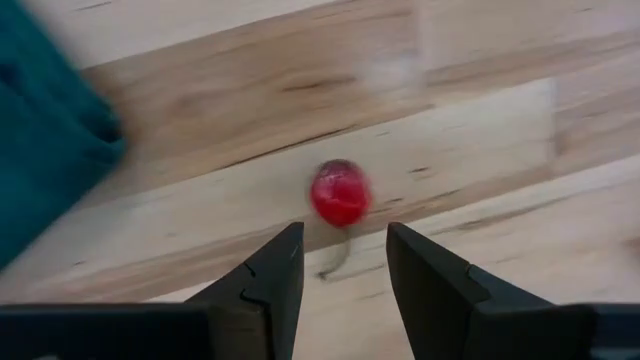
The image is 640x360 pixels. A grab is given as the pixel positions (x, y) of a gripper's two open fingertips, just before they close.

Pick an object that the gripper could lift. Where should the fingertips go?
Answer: [[286, 213], [386, 161]]

